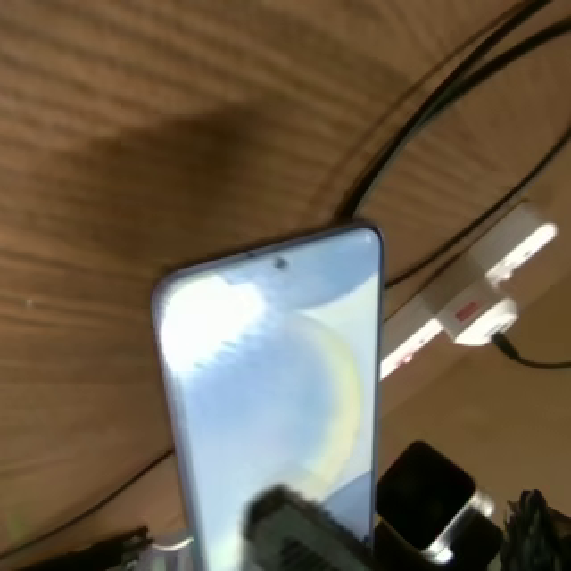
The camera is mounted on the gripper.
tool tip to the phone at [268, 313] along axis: 7.7 centimeters
